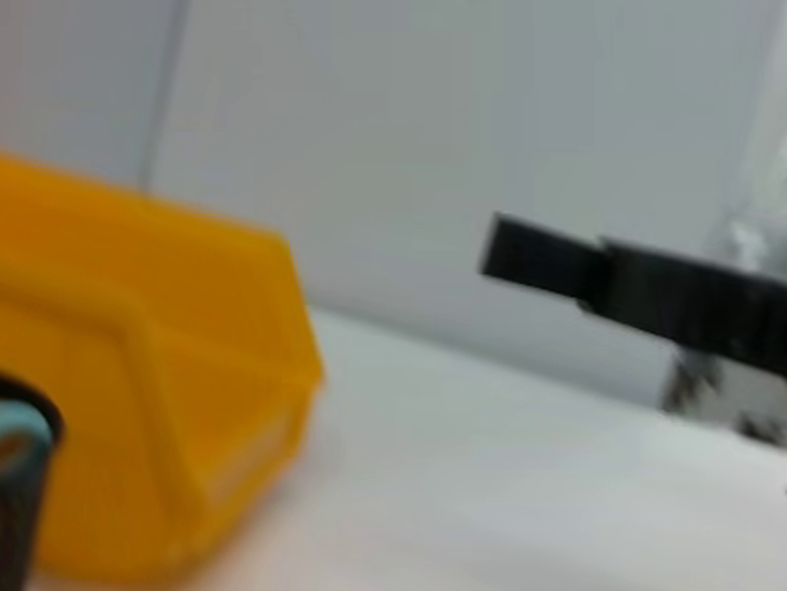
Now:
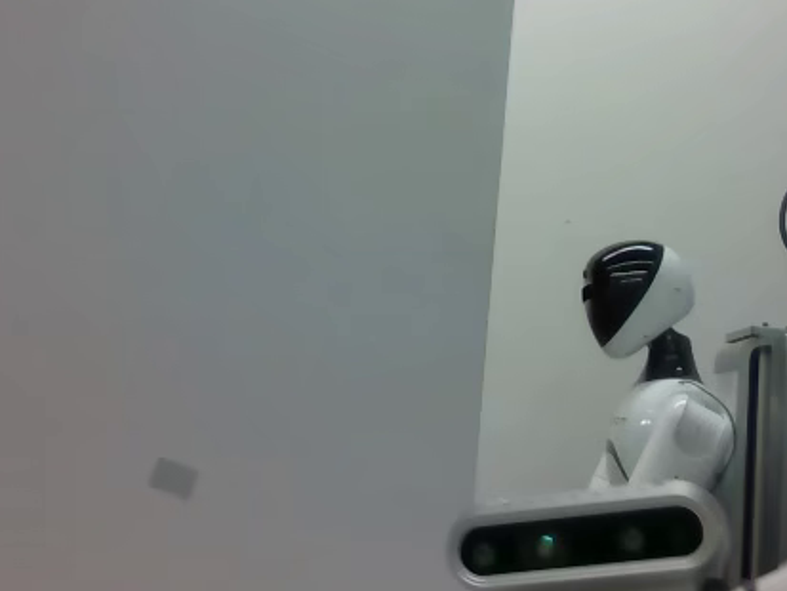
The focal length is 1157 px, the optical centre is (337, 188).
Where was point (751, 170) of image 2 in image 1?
out of view
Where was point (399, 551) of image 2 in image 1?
[684, 68]
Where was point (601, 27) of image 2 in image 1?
out of view
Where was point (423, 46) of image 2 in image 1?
out of view
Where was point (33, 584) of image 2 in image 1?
[321, 54]
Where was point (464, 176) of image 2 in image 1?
out of view
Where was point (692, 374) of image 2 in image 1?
out of view
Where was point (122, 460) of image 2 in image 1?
out of view
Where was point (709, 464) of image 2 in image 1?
out of view
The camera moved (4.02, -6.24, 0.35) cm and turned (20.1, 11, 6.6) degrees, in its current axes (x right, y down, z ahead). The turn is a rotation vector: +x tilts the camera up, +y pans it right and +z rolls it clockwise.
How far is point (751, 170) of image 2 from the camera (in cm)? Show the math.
Same point in image 1: out of view, so can't triangulate
Depth by eye ≈ 276.2 cm
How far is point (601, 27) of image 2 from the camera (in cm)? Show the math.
Same point in image 1: out of view, so can't triangulate
Depth by eye ≈ 286.0 cm
